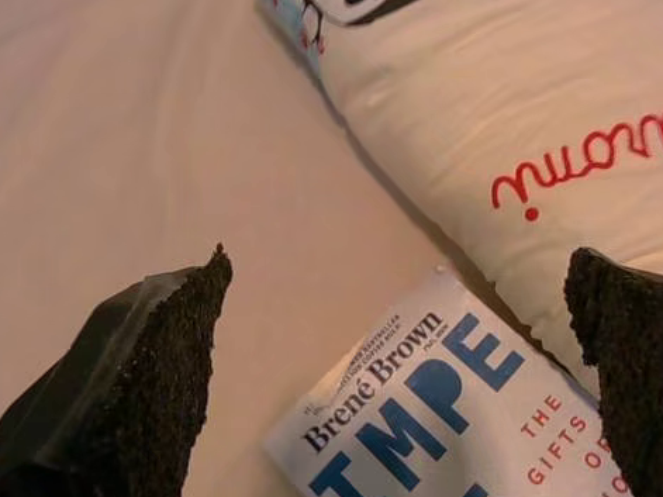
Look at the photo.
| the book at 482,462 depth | 0.305 metres |
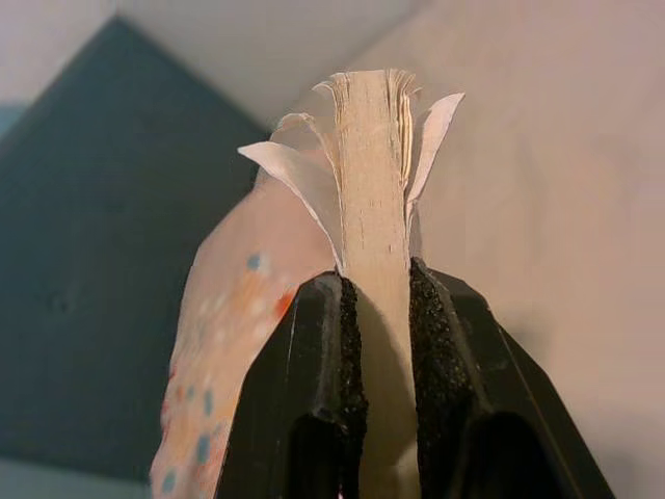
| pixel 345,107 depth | 0.128 metres |
